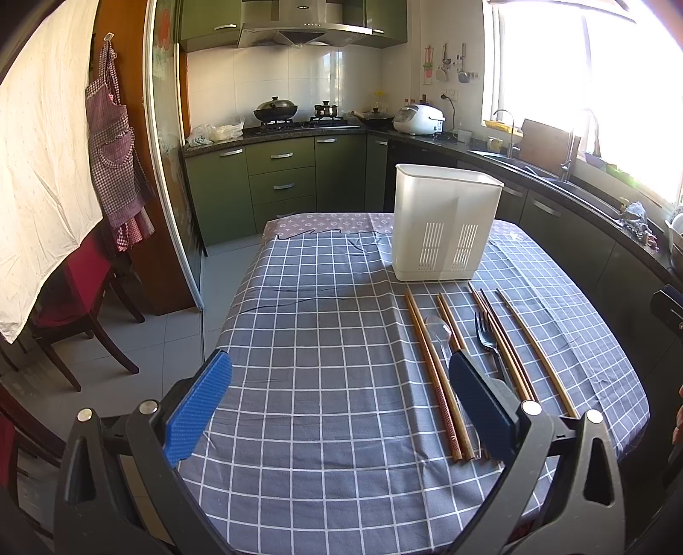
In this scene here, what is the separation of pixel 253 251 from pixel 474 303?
5.684 ft

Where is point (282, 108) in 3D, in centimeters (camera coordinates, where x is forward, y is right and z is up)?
(152.4, -39.4, 119.7)

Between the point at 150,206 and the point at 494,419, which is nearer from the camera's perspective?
the point at 494,419

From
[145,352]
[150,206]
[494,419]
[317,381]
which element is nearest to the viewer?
[494,419]

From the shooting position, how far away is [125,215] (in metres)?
0.831

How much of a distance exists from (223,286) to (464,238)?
148.4 centimetres

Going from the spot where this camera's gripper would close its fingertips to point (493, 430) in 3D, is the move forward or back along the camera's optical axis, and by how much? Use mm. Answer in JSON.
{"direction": "back", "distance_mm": 67}

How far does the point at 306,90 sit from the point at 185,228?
5.015ft

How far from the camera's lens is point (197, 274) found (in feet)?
4.762

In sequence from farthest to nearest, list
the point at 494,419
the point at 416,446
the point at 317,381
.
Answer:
the point at 317,381
the point at 416,446
the point at 494,419

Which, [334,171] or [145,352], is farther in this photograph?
[334,171]

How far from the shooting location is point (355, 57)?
68.68 inches

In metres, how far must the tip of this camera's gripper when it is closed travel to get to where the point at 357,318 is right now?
0.192

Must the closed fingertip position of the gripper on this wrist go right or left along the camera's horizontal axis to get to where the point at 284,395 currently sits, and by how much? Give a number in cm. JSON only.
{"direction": "left", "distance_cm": 5.3}

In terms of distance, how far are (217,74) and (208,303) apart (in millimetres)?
1771

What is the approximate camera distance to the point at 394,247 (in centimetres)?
37.2

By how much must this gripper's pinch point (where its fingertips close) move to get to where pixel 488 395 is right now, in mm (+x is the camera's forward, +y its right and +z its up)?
(-60, 50, -4)

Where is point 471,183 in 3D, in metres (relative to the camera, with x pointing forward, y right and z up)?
(0.280, 0.163, 0.118)

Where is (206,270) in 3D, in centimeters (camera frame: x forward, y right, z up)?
(164.1, -90.7, 6.0)

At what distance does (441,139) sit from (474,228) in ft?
4.482

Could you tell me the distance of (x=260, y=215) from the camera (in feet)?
5.877

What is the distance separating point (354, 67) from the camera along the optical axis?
180.4 centimetres

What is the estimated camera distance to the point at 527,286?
1.178 feet

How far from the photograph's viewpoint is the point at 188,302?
1297 mm

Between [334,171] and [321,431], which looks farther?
[334,171]

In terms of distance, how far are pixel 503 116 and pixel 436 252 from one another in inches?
65.45

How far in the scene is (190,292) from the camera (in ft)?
4.113
